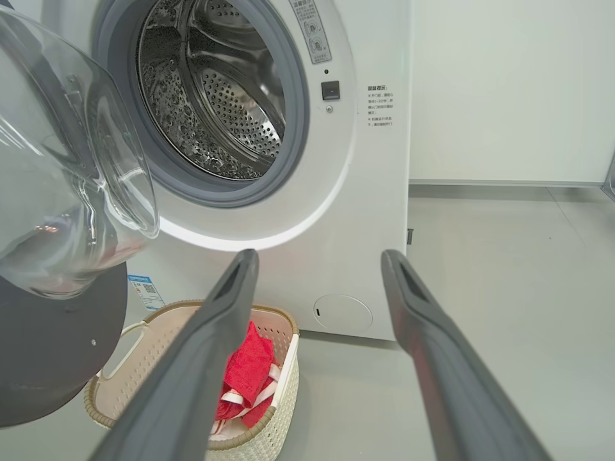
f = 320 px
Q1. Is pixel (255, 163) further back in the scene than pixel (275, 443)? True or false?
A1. true

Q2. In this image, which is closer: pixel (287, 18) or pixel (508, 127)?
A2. pixel (287, 18)

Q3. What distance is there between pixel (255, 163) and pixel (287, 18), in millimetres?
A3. 435 mm

